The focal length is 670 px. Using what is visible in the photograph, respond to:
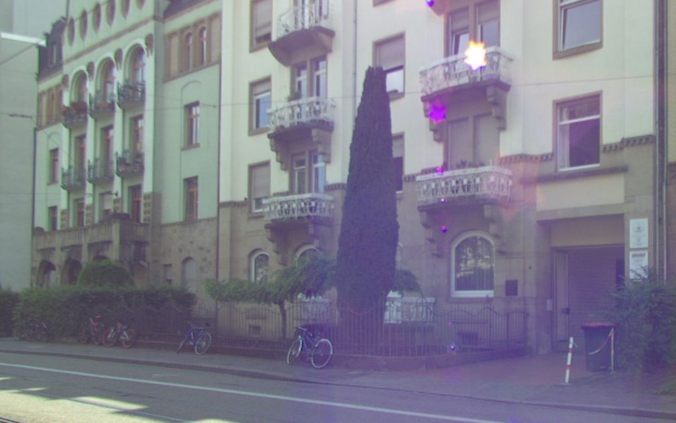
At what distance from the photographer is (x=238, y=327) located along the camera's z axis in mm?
29477

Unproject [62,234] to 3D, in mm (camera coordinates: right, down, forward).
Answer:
(-14067, 1320, 37589)

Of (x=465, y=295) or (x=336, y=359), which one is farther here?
(x=465, y=295)

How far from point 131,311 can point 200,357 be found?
8.85m

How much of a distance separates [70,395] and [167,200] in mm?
23060

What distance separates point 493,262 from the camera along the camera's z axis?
20766 mm

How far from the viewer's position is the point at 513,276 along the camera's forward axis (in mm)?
19379

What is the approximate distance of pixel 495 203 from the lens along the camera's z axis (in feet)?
63.3

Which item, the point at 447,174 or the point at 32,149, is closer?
the point at 447,174

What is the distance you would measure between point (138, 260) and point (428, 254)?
1732 centimetres

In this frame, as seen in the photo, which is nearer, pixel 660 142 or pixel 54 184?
pixel 660 142

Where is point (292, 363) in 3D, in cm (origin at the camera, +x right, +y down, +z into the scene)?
(-113, 379, 1731)

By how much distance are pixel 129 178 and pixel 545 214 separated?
2383 centimetres

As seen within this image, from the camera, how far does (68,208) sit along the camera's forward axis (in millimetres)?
41340

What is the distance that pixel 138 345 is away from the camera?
75.6 ft

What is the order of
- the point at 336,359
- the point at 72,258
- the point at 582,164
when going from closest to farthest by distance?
the point at 336,359 → the point at 582,164 → the point at 72,258

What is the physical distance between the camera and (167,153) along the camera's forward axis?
34833mm

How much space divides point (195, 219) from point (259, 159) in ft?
18.1

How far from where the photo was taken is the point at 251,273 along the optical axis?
29621mm

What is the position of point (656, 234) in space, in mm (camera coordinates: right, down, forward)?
(8321, 542, 16633)

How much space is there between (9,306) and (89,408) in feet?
83.1

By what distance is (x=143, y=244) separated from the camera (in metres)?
34.2

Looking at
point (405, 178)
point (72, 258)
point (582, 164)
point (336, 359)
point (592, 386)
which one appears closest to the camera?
point (592, 386)
